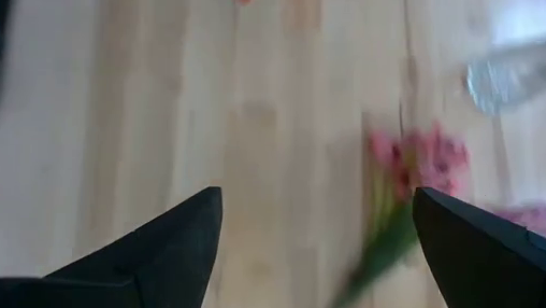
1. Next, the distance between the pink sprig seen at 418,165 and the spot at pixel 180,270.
24.7 centimetres
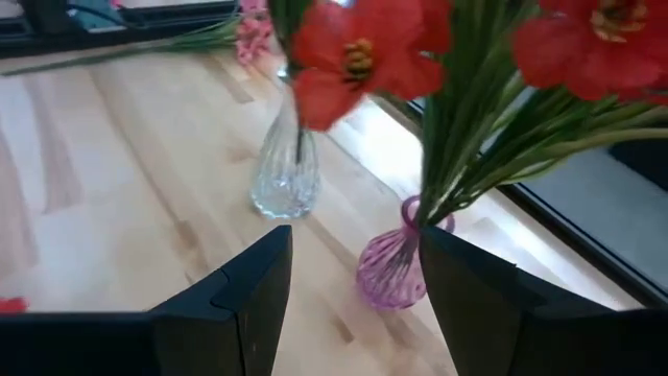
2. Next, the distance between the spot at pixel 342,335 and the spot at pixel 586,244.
29.8 centimetres
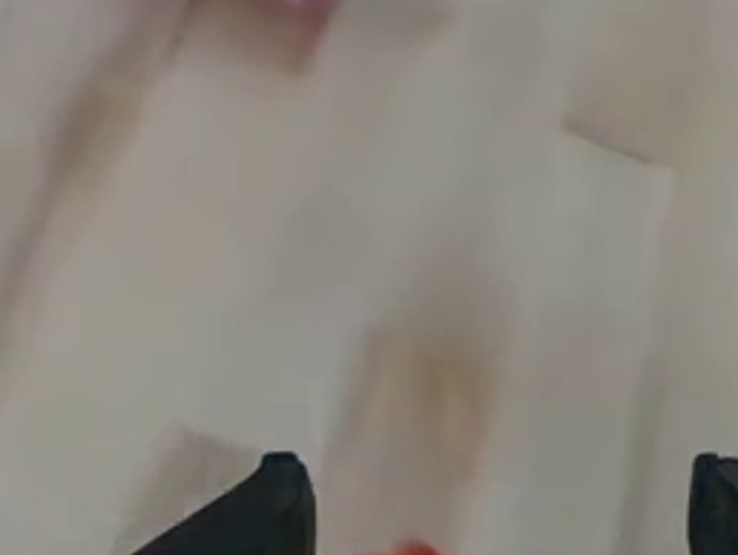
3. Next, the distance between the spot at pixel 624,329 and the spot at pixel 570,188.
5.3 centimetres
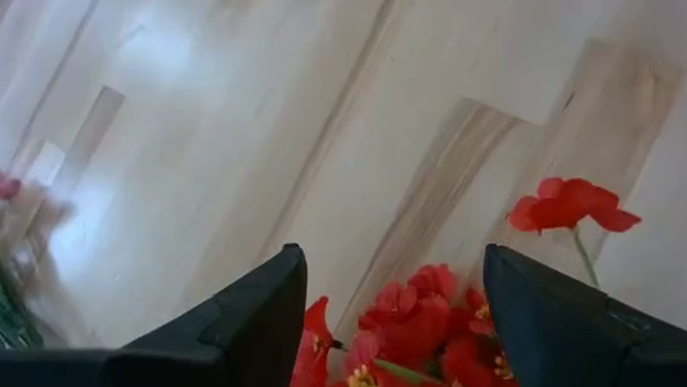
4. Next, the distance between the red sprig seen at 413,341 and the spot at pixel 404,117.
10.7 centimetres
